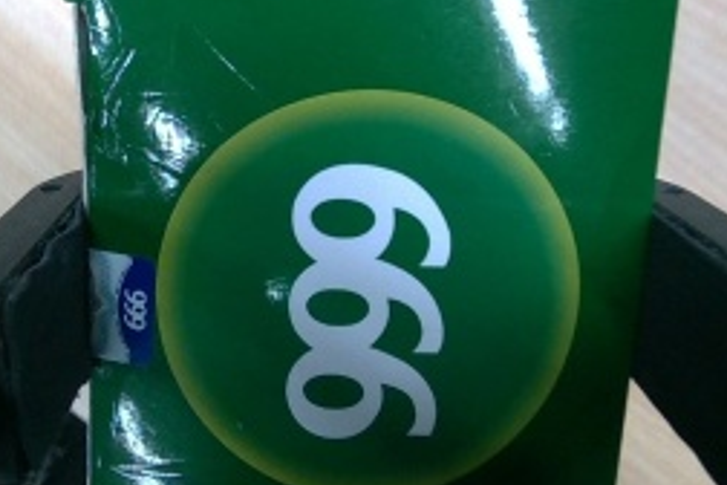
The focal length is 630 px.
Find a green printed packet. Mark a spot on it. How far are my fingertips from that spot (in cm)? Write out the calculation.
Where the fingertips would meet: at (343, 197), depth ≈ 11.2 cm
Green printed packet: at (373, 122), depth ≈ 7.7 cm
Ahead = object depth - fingertip depth = 7.7 - 11.2 = -3.5 cm
Right of the fingertips ≈ 0.1 cm
Down from the fingertips ≈ -1.1 cm
Straight-line distance = √(ahead² + right² + down²) = √((-3.5)² + 0.1² + (-1.1)²) = 3.7 cm
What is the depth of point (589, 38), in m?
0.075
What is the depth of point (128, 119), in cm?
7.9
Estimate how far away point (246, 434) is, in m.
0.084
